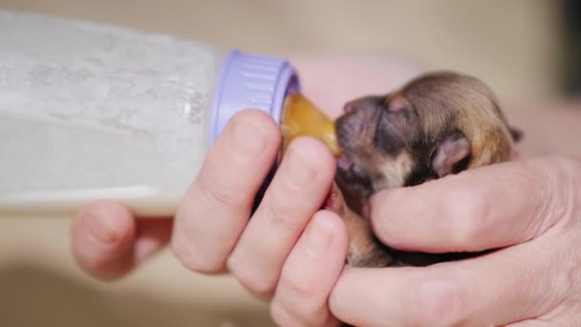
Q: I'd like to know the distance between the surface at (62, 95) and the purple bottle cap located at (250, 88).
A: 59 millimetres or so.
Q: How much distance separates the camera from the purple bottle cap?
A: 312 millimetres, roughly.
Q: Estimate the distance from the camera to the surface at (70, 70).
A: About 315 millimetres.
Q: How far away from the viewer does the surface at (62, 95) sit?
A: The camera is 311 millimetres from the surface at (62, 95).
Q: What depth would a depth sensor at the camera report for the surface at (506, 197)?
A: Roughly 296 millimetres.
